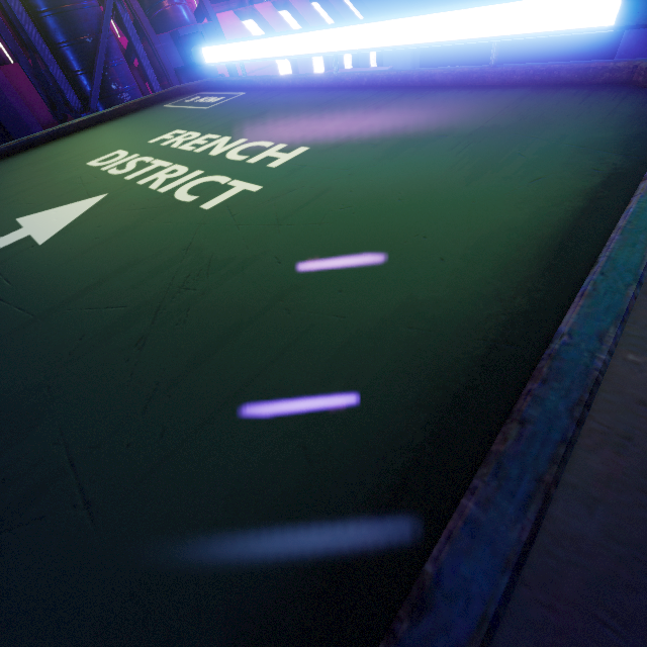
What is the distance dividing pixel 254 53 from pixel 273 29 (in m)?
16.0

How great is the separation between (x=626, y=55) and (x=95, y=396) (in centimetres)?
2318

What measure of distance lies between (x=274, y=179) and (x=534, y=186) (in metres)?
1.79

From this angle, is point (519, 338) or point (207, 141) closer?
point (519, 338)

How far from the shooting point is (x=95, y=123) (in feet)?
18.6

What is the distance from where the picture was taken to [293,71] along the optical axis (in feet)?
57.0

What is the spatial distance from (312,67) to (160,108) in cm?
1591

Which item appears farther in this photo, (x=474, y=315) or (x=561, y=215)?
(x=561, y=215)

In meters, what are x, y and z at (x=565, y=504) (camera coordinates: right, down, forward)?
(1.00, 0.75, 1.34)

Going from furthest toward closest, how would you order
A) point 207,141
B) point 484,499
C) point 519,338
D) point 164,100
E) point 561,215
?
point 164,100 > point 207,141 > point 561,215 > point 519,338 > point 484,499

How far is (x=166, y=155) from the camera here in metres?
3.59

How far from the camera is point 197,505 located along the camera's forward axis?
95cm

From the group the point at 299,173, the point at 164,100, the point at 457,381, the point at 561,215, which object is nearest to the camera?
the point at 457,381

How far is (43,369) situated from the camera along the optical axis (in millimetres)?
1477

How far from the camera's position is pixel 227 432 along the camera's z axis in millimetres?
1099

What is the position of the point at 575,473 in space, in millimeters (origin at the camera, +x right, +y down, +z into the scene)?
(1102, 656, 1413)

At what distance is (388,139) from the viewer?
277 cm

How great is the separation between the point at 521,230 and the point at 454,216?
340 millimetres

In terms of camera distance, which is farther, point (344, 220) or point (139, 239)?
point (139, 239)

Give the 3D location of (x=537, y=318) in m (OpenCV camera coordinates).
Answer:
(0.80, -0.02, 1.21)

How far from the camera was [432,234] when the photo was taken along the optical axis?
1.70 metres

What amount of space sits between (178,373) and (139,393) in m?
0.16

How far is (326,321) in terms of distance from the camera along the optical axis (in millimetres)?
1382
